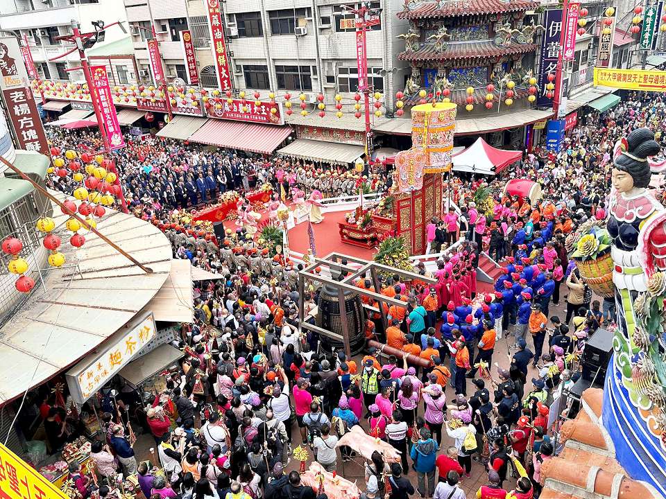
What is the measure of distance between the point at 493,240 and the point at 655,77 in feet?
26.9

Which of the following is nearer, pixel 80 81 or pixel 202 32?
pixel 202 32

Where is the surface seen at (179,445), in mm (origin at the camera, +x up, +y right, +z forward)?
(-3129, -2453, 8219)

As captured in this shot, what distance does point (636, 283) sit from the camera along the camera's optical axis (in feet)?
16.7

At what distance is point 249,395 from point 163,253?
178 inches

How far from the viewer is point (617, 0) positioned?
104 ft

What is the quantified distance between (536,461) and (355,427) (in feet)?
8.38

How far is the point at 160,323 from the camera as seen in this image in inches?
419

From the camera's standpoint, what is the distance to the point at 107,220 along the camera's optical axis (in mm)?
13523

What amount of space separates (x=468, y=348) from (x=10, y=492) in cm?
798

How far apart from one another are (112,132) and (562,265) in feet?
48.1

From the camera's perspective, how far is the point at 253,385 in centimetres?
941

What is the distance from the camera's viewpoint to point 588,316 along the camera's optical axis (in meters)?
9.61

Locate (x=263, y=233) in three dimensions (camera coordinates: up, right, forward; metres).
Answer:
(0.53, -2.24, 16.67)

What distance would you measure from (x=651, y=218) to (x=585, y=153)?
1930cm

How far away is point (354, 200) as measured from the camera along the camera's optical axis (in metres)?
20.4

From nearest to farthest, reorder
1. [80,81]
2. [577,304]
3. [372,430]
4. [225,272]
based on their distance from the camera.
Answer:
[372,430], [577,304], [225,272], [80,81]

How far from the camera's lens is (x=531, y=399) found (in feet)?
26.2

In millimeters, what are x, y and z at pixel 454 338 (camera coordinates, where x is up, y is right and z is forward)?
(-1696, 2317, 9797)

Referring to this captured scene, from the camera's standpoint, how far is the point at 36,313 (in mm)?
9266

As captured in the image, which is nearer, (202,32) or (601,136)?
(601,136)

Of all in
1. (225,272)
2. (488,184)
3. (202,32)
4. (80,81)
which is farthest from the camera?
(80,81)

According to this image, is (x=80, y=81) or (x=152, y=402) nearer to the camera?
(x=152, y=402)
